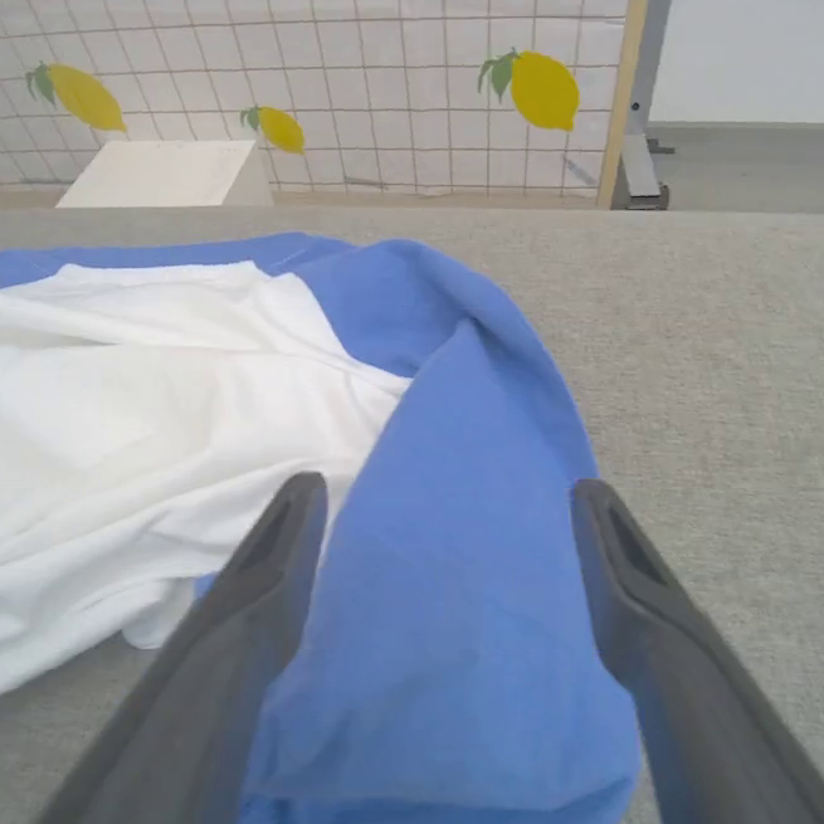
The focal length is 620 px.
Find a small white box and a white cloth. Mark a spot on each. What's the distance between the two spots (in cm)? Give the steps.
Small white box: at (141, 175), depth ≈ 79.6 cm
White cloth: at (18, 461), depth ≈ 20.9 cm
Difference in the image plane ≈ 41.5 cm
Depth difference = 79.6 − 20.9 = 58.7 cm
Total distance = √(difference in the image plane² + depth difference²) = √(41.5² + 58.7²) = 71.9 cm
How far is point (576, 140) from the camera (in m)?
0.766
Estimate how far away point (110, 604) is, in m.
0.180
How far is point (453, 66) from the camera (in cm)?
71.4
